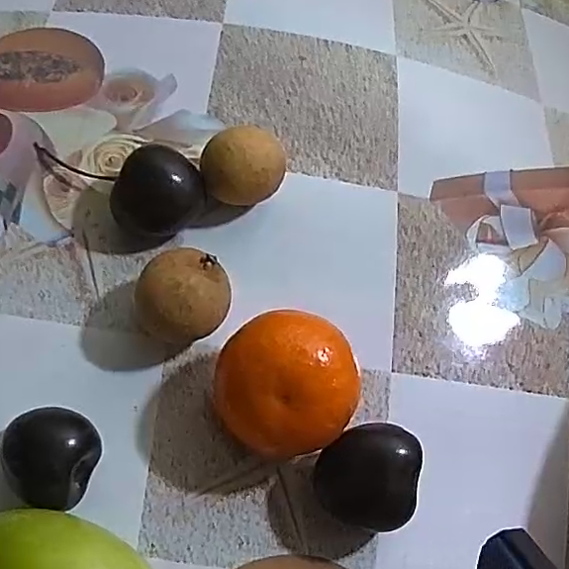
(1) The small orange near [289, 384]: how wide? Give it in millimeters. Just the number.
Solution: 37
